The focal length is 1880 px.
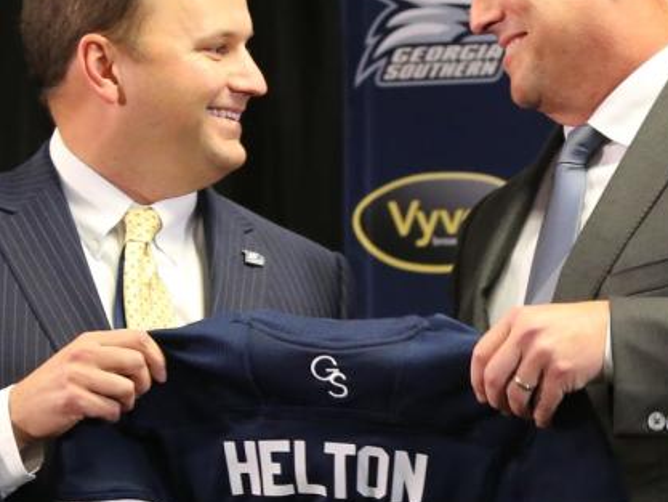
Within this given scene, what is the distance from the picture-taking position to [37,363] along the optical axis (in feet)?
7.64

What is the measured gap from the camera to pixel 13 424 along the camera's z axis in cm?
211

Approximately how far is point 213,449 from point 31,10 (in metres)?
0.82

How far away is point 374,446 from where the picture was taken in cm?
208

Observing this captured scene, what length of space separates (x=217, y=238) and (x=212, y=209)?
0.06 m

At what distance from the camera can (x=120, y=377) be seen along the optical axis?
2.06 meters

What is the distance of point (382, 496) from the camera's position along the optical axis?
2086 mm

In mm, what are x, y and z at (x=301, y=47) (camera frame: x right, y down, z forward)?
(-86, -567, 5318)

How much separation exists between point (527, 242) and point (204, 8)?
1.76 feet

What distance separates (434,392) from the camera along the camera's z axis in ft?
6.67

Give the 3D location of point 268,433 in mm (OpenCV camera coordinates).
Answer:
(-72, 201, 2087)

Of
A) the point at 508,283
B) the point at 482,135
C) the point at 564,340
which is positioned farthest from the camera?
the point at 482,135

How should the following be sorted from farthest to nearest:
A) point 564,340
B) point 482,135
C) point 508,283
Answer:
point 482,135
point 508,283
point 564,340

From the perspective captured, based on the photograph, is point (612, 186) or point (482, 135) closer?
point (612, 186)

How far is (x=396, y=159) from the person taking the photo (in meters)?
4.71

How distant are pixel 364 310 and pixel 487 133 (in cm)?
54

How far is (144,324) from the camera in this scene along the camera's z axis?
2.42 meters

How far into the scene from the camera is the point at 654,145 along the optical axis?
7.31 ft

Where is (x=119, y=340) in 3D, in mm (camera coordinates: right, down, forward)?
(-231, 98, 2075)

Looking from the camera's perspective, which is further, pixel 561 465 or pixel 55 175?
pixel 55 175

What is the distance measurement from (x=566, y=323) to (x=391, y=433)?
0.26 metres

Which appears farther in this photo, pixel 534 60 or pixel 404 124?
pixel 404 124

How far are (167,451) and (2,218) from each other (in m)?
0.47
